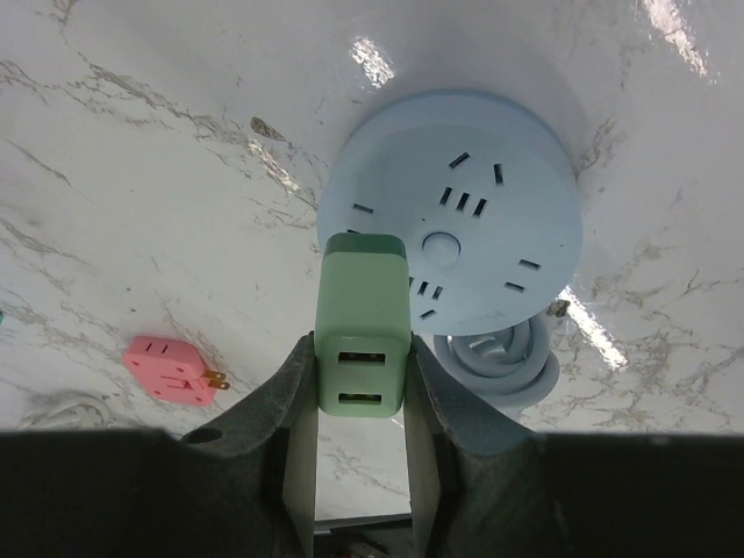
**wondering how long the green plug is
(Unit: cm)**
5.6 centimetres

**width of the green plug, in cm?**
2.6 centimetres

